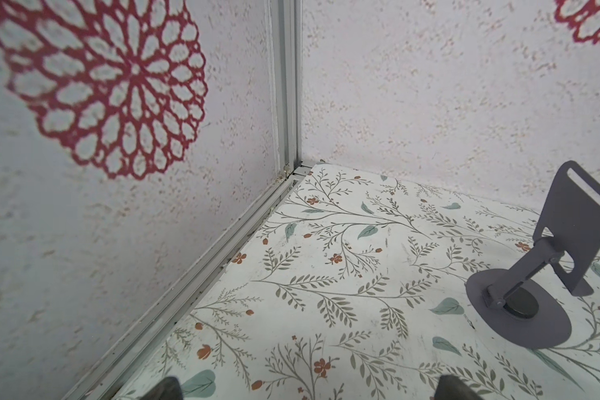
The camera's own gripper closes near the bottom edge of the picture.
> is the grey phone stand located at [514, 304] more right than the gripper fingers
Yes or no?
Yes.
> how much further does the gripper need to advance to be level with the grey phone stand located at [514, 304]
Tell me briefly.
Something like 13.4 cm.
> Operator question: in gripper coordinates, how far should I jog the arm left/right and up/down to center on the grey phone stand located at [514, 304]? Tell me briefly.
Go 19.0 cm right and 7.7 cm down.
